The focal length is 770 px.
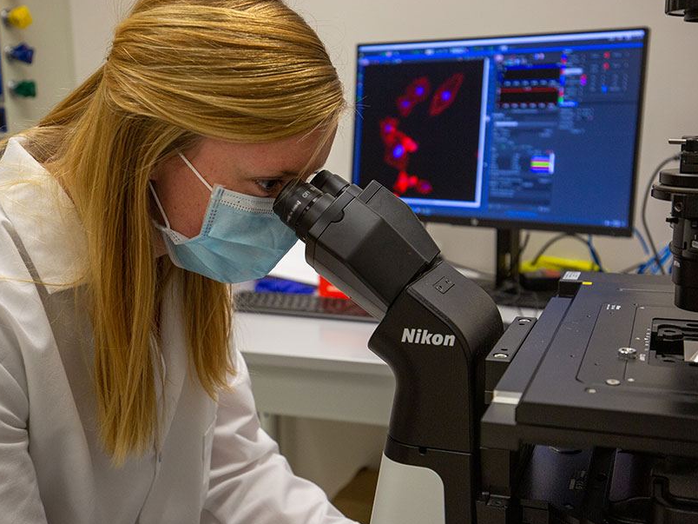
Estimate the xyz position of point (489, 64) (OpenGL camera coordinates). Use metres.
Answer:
(0.30, 0.42, -1.63)

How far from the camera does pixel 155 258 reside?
0.92 m

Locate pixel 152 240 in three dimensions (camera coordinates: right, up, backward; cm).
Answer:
(-22, 2, -89)

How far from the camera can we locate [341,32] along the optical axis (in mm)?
2004

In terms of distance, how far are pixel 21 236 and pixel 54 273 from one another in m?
0.05

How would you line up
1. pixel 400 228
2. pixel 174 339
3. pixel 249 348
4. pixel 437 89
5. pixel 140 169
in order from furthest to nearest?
pixel 437 89, pixel 249 348, pixel 174 339, pixel 140 169, pixel 400 228

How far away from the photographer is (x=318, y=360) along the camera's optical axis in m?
1.31

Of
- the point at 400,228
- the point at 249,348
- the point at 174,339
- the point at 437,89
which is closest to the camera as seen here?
the point at 400,228

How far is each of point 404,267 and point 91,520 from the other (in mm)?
515

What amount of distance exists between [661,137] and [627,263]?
30cm

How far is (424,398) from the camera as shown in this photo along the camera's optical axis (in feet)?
2.14

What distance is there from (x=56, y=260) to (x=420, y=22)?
4.36ft

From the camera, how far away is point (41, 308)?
813 millimetres

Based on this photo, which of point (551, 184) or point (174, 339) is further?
point (551, 184)

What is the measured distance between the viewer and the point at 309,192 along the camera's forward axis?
0.71 meters

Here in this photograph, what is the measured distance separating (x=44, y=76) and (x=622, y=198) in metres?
1.70

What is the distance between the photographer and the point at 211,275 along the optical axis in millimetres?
945

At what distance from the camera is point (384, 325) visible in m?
0.66

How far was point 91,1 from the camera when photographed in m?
2.31

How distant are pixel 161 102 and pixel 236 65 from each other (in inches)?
3.3

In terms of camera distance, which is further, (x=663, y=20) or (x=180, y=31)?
(x=663, y=20)

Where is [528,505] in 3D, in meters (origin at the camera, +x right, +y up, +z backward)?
(0.15, -0.21, -0.64)

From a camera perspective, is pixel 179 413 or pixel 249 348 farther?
pixel 249 348
